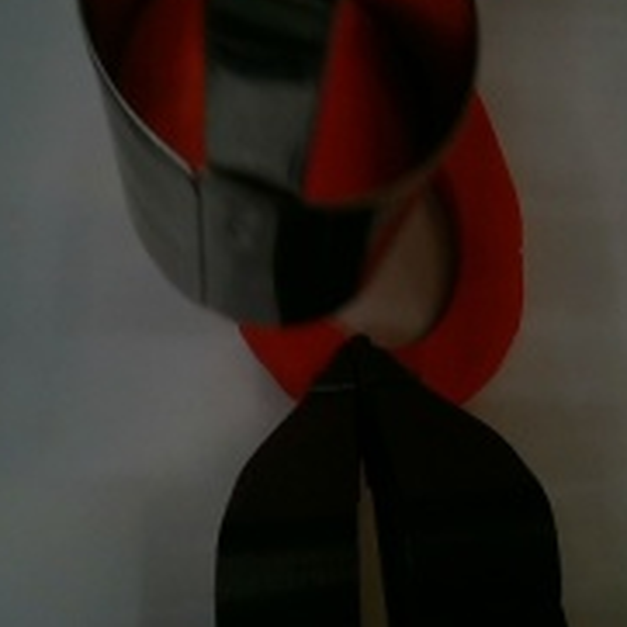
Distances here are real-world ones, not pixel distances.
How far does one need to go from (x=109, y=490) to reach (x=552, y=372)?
0.137 m

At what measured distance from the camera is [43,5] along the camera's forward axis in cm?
18.6

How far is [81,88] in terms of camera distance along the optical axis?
0.181m

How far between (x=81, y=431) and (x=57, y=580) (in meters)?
0.030

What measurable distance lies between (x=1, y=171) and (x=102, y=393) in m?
0.063

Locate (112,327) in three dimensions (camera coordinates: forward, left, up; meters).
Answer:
(0.166, 0.060, -0.003)

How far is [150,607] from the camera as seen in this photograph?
0.152m

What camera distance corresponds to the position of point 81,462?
0.158m

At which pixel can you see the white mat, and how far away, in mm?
[39, 358], 163 mm

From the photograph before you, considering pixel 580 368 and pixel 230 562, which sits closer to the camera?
pixel 230 562

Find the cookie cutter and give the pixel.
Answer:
(261, 102)

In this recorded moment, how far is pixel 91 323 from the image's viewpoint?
0.166 m

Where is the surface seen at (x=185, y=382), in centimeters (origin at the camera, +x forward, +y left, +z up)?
(16.4, 3.8, -1.5)

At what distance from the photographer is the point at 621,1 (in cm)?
20.1

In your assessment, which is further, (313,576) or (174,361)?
(174,361)

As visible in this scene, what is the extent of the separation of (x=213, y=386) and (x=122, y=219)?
1.94 inches

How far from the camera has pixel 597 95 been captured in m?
0.192

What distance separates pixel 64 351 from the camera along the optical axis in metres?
0.164

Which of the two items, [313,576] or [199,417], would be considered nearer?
[313,576]
